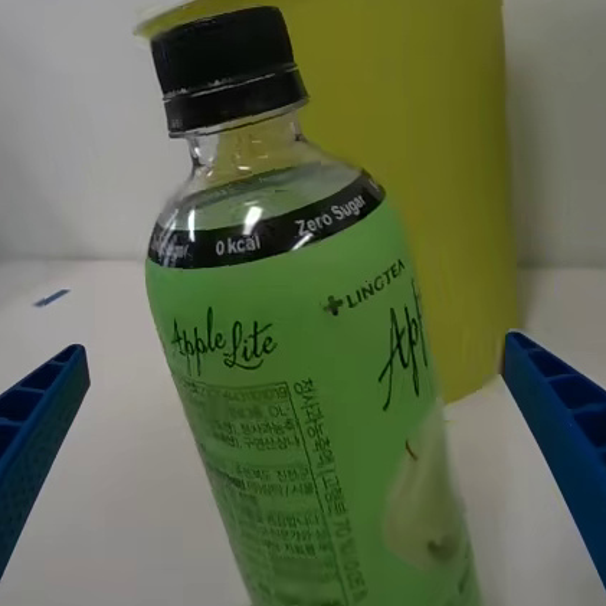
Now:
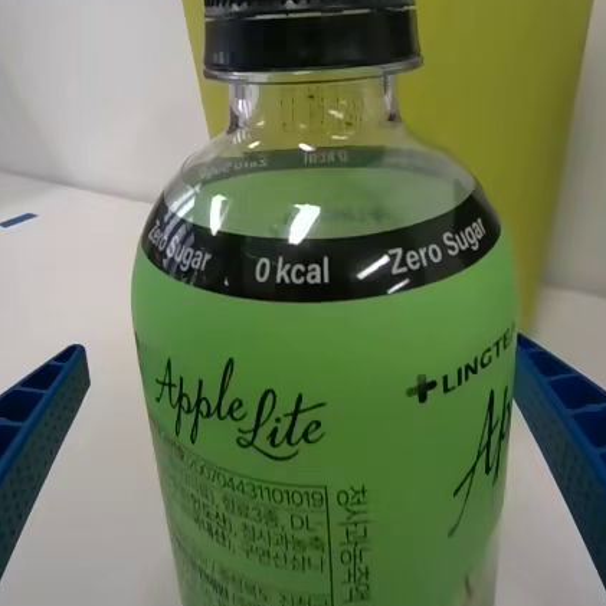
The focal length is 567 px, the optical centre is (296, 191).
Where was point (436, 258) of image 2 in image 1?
[328, 222]
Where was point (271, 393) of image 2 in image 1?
[238, 324]
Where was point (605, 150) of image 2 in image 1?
[562, 136]
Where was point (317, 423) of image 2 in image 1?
[269, 338]
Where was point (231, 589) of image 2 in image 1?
[245, 479]
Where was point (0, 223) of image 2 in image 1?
[36, 303]
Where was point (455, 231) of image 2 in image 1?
[340, 204]
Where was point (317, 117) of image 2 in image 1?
[247, 148]
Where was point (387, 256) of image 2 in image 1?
[295, 226]
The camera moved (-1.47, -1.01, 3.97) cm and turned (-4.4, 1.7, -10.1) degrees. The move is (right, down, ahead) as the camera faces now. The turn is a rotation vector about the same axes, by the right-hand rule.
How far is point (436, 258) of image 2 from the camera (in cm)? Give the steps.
Same point in image 1: (328, 222)
Lens distortion: small
Corrected for the turn = (328, 222) rotated by (4.4, -1.7, 10.1) degrees = (309, 182)
Parallax in x = 309 − 436 = -127 px
Pixels from centre = 309 − 296 = 13 px
Depth = (focal length × move right − pixels from centre × move ahead) ÷ parallax = (567 × (-1.47) − 13 × 3.97) ÷ (-127) = (-833.49 − 51.61) ÷ (-127) = -885.1 ÷ (-127) = 7.0 cm
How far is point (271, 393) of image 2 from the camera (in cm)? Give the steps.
Same point in image 1: (238, 324)
Lens distortion: small
Corrected for the turn = (238, 324) rotated by (4.4, -1.7, 10.1) degrees = (204, 266)
Parallax in y = 266 − 393 = -127 px
Pixels from centre = 266 − 191 = 75 px
Depth = (focal length × move down − pixels from centre × move ahead) ÷ parallax = (567 × (-1.01) − 75 × 3.97) ÷ (-127) = (-572.67 − 297.75) ÷ (-127) = -870.42 ÷ (-127) = 6.9 cm
